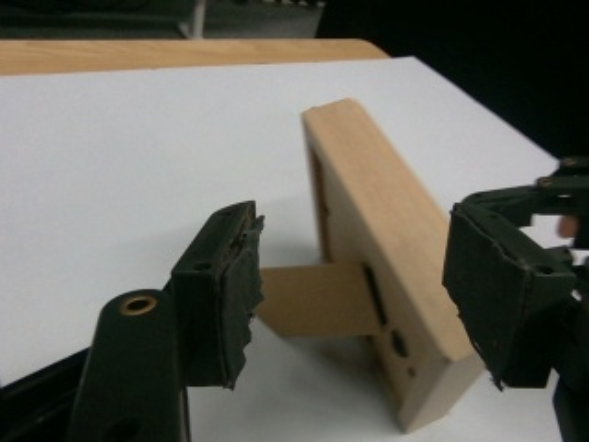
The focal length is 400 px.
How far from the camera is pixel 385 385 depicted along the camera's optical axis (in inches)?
8.55

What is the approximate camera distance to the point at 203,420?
0.607 ft

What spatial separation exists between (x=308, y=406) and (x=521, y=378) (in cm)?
14.6

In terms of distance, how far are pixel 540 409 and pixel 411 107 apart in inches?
13.87

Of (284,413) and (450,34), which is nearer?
(284,413)

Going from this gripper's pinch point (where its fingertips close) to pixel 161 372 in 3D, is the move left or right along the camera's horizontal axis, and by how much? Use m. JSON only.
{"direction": "left", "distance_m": 0.034}

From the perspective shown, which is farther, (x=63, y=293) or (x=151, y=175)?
(x=151, y=175)

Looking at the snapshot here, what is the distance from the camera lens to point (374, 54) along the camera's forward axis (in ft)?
1.917

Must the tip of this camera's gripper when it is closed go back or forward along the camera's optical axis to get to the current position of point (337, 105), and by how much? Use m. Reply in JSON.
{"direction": "forward", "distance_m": 0.071}

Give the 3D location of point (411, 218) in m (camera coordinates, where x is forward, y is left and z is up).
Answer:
(0.144, -0.043, 0.001)

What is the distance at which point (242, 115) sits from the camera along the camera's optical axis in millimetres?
369

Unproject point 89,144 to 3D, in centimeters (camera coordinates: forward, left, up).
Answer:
(29.1, 14.5, 5.4)

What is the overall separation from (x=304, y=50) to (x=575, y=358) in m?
0.537

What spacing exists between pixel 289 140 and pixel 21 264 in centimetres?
22.1

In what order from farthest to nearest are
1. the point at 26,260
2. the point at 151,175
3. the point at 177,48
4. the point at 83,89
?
the point at 177,48, the point at 83,89, the point at 151,175, the point at 26,260

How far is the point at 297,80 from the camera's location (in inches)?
17.64

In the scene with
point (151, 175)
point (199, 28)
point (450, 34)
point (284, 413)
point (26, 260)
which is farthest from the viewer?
point (199, 28)

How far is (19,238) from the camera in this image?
8.90 inches

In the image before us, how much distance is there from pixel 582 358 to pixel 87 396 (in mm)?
74

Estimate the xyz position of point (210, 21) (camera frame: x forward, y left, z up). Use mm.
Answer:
(2061, 424, 1021)

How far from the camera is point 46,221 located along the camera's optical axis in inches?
9.36

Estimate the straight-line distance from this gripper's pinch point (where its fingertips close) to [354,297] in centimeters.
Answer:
8.0

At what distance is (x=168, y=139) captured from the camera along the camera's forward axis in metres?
0.318

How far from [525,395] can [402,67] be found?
1.528 feet

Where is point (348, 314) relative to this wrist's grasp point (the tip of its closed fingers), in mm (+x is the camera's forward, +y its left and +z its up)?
(76, -10, -42)

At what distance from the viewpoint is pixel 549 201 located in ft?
0.679

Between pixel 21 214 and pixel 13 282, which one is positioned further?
pixel 21 214
